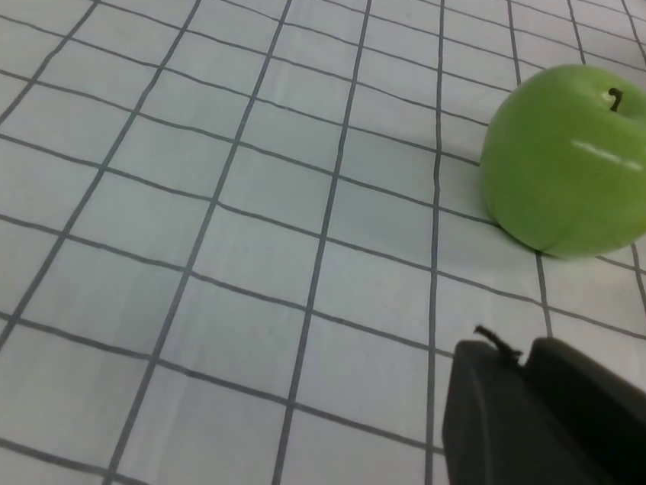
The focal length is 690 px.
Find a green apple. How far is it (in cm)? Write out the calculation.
Position in the image: (585, 151)
Edge pixels: (537, 249), (625, 81)
Size in pixels = √((625 − 537)² + (249 − 81)²) = 190 px
Actual size ≈ 7.7 cm
Depth = focal length × actual size / size in pixels = 690 × 7.7 / 190 = 28.0 cm
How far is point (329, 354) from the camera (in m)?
0.248
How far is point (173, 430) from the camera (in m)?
0.217
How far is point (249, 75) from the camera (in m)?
0.355
